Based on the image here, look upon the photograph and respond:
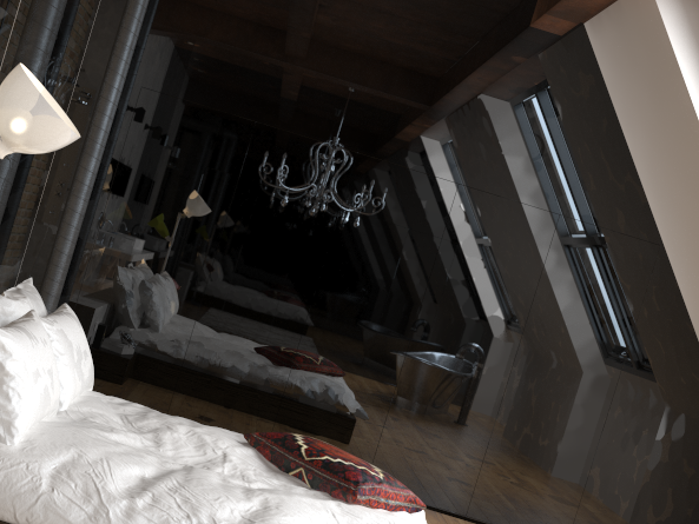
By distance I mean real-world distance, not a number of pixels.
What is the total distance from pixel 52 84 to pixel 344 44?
2121 mm

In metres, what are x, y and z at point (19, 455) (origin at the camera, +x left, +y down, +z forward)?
(1.08, 0.63, 3.35)

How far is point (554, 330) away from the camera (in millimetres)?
6670

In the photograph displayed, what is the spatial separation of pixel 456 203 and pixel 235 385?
1.80m

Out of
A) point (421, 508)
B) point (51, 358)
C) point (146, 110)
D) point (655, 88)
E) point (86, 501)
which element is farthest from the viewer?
point (146, 110)

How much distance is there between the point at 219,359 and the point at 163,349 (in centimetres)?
36

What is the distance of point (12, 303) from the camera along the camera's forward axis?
426 cm

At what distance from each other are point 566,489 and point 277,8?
351 cm

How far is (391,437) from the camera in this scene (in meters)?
6.60

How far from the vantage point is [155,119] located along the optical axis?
6.44 meters

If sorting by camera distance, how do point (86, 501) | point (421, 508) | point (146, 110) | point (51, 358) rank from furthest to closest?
point (146, 110), point (421, 508), point (51, 358), point (86, 501)

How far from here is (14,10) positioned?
13.4ft

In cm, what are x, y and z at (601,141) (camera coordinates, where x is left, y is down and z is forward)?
(-156, -75, 667)

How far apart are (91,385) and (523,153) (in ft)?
10.5

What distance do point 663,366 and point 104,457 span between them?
4218 millimetres

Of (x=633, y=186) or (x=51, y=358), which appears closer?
(x=51, y=358)

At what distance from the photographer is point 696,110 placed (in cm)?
559

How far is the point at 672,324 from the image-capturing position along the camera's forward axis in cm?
673

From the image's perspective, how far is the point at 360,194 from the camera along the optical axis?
21.5 ft

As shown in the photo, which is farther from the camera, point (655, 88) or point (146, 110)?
point (146, 110)

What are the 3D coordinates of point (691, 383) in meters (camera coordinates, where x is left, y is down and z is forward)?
(-2.13, 0.76, 6.75)

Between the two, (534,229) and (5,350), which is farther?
(534,229)

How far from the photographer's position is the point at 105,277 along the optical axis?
21.1ft
